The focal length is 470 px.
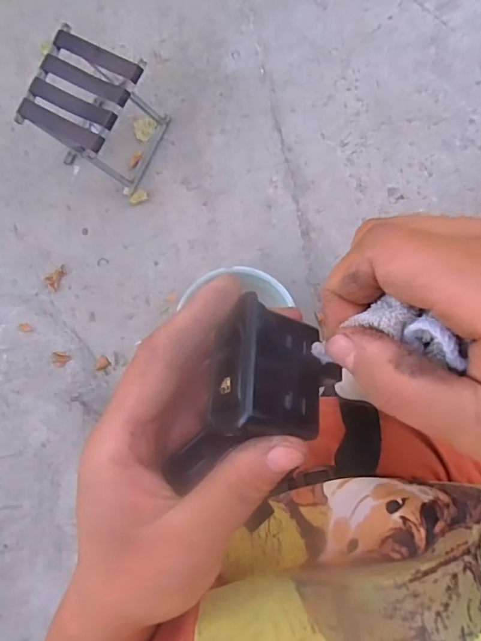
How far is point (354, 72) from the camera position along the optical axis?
1.491 m

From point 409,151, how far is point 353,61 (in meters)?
0.338

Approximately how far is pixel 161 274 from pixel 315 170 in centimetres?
60.2

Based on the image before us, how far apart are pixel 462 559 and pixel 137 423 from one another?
0.469 ft

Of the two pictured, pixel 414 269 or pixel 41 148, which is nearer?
pixel 414 269

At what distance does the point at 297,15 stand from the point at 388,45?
303 millimetres

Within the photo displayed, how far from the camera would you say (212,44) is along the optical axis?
149.3 centimetres

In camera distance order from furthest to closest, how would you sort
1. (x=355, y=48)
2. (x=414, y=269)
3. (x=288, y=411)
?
(x=355, y=48)
(x=288, y=411)
(x=414, y=269)

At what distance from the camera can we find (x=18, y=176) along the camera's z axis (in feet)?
5.031

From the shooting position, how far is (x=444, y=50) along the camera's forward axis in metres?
1.465

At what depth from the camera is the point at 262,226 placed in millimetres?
1518

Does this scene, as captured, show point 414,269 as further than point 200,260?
No

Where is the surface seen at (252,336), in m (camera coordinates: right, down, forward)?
(0.004, 0.006, 0.171)

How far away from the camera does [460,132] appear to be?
1.490m

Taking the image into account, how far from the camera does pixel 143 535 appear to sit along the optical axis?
0.177 m

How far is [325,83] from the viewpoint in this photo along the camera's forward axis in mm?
1492

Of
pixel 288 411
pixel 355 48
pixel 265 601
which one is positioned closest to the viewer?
pixel 288 411

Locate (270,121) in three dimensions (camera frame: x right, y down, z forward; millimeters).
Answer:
(95, -641, 1504)

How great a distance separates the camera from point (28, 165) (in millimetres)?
1526

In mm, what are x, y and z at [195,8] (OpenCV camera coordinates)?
(-145, -1001, 1500)

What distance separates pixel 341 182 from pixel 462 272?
1.469 m

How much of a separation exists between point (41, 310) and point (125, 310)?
0.280m
